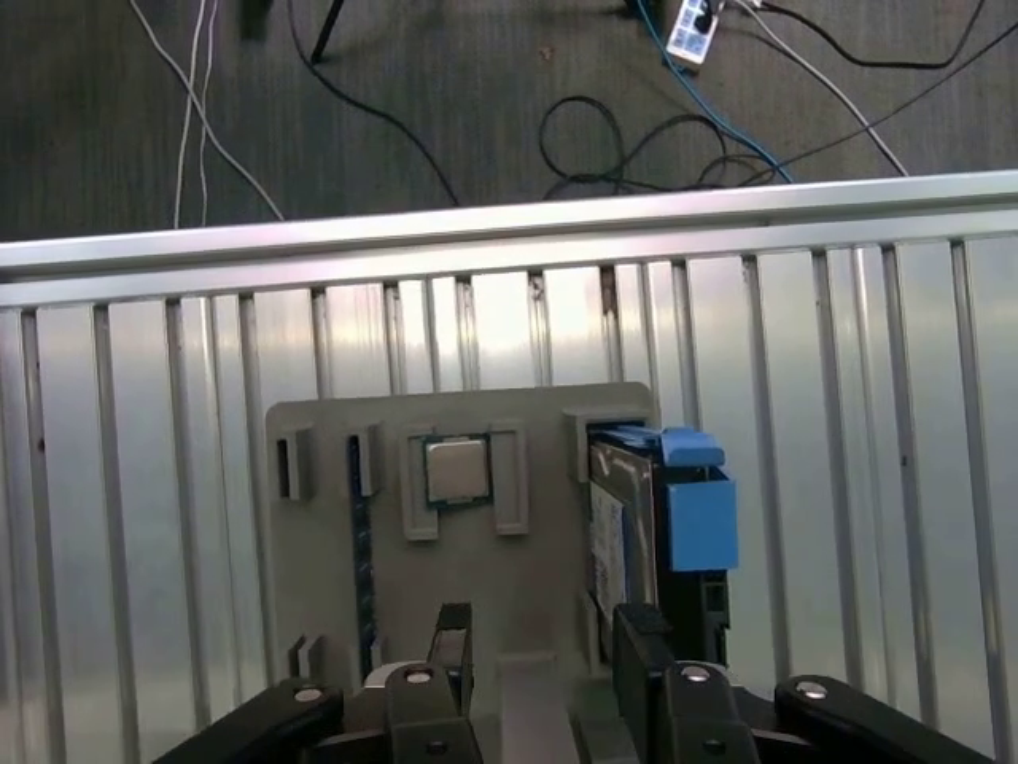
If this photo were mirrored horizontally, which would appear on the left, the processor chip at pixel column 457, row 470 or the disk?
The disk
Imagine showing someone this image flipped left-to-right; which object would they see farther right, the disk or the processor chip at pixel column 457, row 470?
The processor chip
